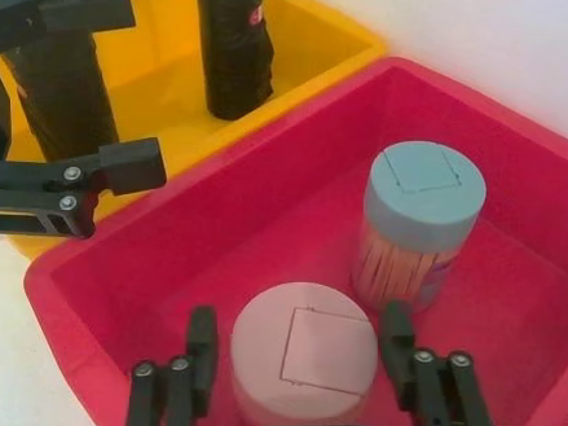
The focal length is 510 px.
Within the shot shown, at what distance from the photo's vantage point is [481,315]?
26.1 centimetres

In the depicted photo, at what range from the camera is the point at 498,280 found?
27.3cm

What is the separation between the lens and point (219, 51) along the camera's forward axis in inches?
12.40

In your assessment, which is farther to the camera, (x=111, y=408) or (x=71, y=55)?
(x=71, y=55)

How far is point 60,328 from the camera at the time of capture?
18.0 cm

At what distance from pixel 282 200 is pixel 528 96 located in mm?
145

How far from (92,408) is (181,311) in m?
0.096

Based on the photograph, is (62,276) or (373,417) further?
(373,417)

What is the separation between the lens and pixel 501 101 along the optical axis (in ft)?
0.943

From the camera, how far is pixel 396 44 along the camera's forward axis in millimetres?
320

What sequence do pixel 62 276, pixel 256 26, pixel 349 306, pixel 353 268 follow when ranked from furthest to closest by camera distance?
pixel 256 26, pixel 353 268, pixel 62 276, pixel 349 306

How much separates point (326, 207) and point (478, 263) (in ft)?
0.296

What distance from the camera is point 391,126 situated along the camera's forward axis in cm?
31.3

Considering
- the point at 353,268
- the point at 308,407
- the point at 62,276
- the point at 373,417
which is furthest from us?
the point at 353,268

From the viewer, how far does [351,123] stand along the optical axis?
0.292 m

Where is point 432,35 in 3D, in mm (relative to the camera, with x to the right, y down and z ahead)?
(88, -105, 300)

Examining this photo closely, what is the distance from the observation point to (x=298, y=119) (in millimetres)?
258

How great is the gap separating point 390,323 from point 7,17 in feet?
0.522

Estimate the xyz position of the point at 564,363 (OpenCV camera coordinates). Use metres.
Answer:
(0.102, 0.054, 0.185)

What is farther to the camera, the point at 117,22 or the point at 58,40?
the point at 58,40

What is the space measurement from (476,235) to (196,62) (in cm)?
24.2

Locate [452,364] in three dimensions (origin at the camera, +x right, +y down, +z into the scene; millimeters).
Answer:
(45, 41, 137)
